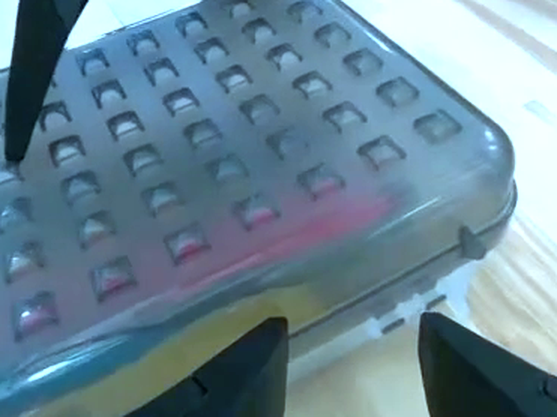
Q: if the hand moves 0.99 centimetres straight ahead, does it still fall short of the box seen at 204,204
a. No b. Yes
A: b
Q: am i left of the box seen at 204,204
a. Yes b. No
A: b
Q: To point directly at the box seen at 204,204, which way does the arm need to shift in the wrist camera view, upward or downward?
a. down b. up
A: b
